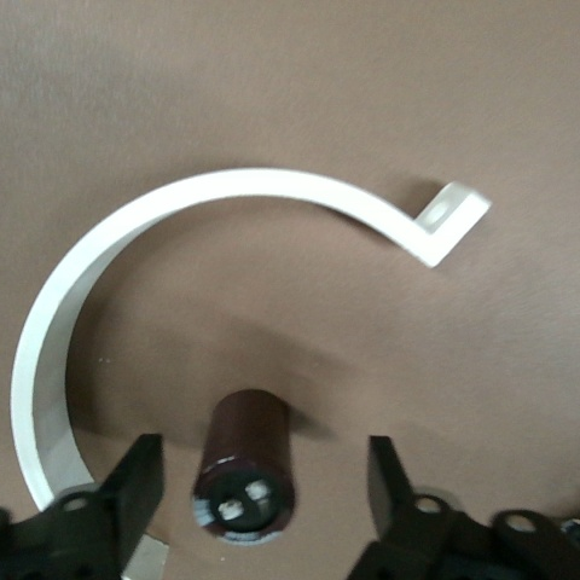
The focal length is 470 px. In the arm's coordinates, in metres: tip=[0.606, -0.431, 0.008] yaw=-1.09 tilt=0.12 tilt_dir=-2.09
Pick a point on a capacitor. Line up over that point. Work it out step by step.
Capacitor: pixel (245, 488)
Going straight down, the gripper lands at: (264, 472)
Error right in the picture ~ -0.005 m
Error up in the picture ~ 0.017 m, ignoring height (the point only appears below the landing spot because of the viewpoint)
Picture right, in the arm's axes = (cos(yaw), sin(yaw)) = (cos(-1.09), sin(-1.09)) = (0.462, -0.887)
Picture up, in the arm's axes = (-sin(yaw), cos(yaw)) = (0.887, 0.462)
Move = error right * picture right + error up * picture up = -0.005 * (0.462, -0.887) + 0.017 * (0.887, 0.462) = (0.013, 0.012) m
Target = tip + move = (0.606, -0.431) + (0.013, 0.012) = (0.619, -0.419) m
Distance to move = sqrt(0.013**2 + 0.012**2) = 0.018 m
Lined up already (within 0.02 m)? 0.018 < 0.02, so yes
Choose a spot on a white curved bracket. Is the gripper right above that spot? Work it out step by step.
White curved bracket: pixel (52, 464)
Going straight down, the gripper lands at: (264, 472)
Error right in the picture ~ -0.069 m
Error up in the picture ~ 0.011 m
Picture right, in the arm's axes = (cos(yaw), sin(yaw)) = (cos(-1.09), sin(-1.09)) = (0.462, -0.887)
Picture up, in the arm's axes = (-sin(yaw), cos(yaw)) = (0.887, 0.462)
Move = error right * picture right + error up * picture up = -0.069 * (0.462, -0.887) + 0.011 * (0.887, 0.462) = (-0.022, 0.066) m
Target = tip + move = (0.606, -0.431) + (-0.022, 0.066) = (0.584, -0.365) m
Distance to move = sqrt((-0.022)**2 + 0.066**2) = 0.070 m
Lined up (within 0.02 m)? 0.070 >= 0.02, so no
